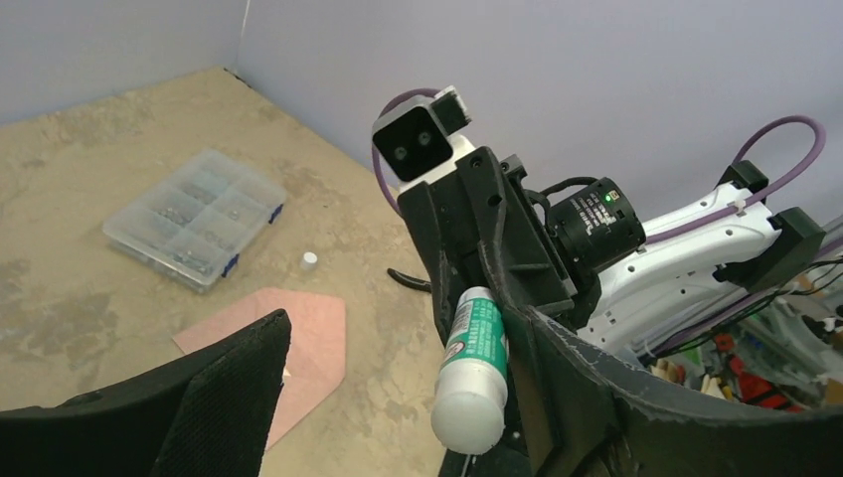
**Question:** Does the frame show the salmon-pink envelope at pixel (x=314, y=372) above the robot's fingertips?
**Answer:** No

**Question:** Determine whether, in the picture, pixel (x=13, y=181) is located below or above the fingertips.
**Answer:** Above

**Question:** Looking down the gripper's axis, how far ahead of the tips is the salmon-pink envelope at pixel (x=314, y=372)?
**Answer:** About 15.2 centimeters

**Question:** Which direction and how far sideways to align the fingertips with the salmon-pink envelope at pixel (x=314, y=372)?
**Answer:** Left 13.2 centimeters

